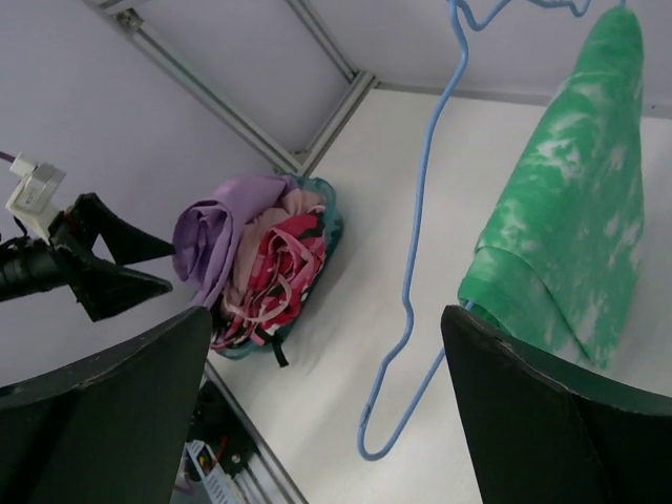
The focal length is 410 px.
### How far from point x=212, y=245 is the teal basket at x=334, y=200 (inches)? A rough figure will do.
9 in

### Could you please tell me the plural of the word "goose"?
Geese

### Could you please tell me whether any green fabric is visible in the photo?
Yes, there is a piece of green fabric with white patches on the right.

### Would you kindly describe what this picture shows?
A dark gripper is near a blue hanger and a green and white cloth over a white surface, with a basket of folded purple, pink and red fabric and another black robot gripper on the left.

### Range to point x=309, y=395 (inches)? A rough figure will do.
26 in

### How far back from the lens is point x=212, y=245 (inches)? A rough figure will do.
24 in

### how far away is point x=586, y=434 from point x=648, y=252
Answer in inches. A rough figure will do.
20 in

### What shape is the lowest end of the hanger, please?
The lowest end of the hanger is a rounded, narrow U-shaped bend.

